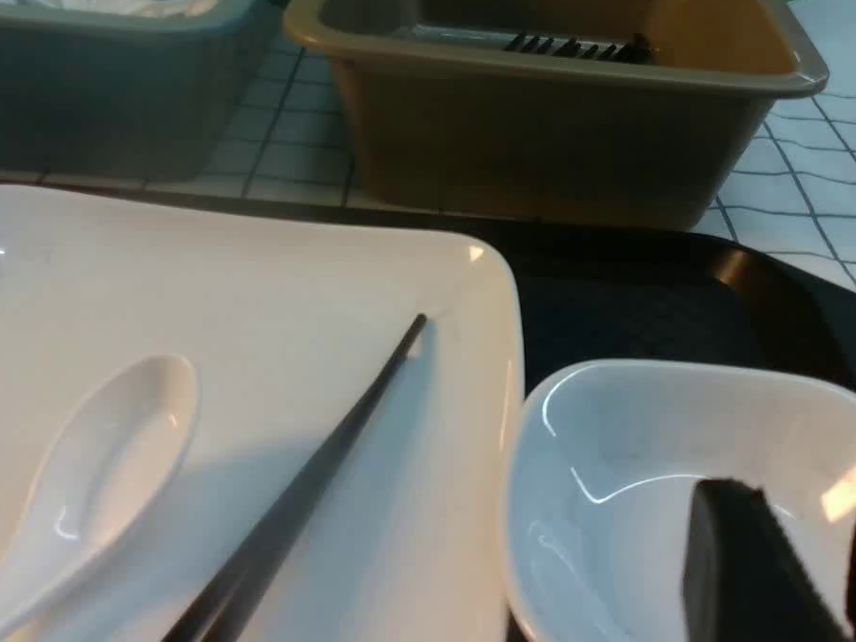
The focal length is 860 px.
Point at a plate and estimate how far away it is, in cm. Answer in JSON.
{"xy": [201, 338], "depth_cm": 33.8}
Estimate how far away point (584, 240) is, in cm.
40.1
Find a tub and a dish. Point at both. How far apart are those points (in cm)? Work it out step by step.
Tub: at (553, 148), depth ~ 39.3 cm
Dish: at (629, 453), depth ~ 29.9 cm
Gap in the image plane ~ 12.6 cm
Depth gap = 39.3 - 29.9 = 9.4 cm
Distance = sqrt(gap in the image plane**2 + depth gap**2) = sqrt(12.6**2 + 9.4**2) = 15.7 cm
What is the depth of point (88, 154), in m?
0.41
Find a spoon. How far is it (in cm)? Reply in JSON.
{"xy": [97, 472], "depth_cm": 26.4}
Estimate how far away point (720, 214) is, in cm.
45.6
